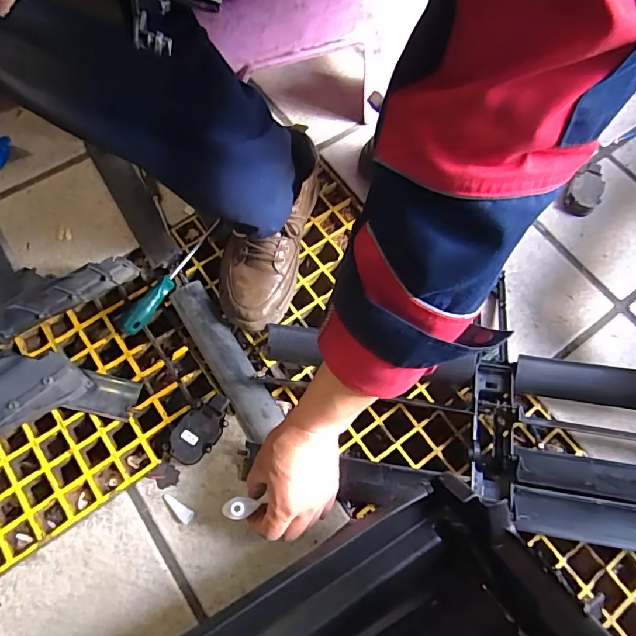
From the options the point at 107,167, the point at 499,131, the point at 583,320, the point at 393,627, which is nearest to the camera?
the point at 499,131

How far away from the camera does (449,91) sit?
250mm

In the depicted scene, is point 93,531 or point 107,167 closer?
point 93,531

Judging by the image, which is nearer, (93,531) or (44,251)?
(93,531)

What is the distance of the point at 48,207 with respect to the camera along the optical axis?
0.729m

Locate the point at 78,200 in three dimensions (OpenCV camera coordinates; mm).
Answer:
(-384, -188, 736)

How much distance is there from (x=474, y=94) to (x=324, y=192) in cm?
53.1

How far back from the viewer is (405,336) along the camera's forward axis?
0.344 metres

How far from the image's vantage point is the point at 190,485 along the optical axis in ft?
1.926

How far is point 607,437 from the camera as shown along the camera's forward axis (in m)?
0.623

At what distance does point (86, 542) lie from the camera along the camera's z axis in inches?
21.85

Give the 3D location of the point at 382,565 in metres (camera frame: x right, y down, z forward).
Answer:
(0.071, 0.271, 0.501)

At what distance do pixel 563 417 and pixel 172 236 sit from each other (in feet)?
2.062

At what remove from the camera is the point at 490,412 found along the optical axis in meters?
0.627

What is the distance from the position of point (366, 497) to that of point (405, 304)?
1.135 feet

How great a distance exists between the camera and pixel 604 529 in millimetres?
530

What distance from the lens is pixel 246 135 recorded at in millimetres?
483

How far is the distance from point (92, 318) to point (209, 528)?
0.334m

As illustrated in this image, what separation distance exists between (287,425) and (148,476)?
8.91 inches

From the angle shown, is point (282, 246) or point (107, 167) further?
point (107, 167)

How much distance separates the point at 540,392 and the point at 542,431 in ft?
0.174

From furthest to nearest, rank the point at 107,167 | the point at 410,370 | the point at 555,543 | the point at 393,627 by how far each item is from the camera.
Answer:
the point at 107,167 > the point at 555,543 > the point at 393,627 > the point at 410,370

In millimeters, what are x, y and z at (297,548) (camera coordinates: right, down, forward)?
(-25, 282, 561)
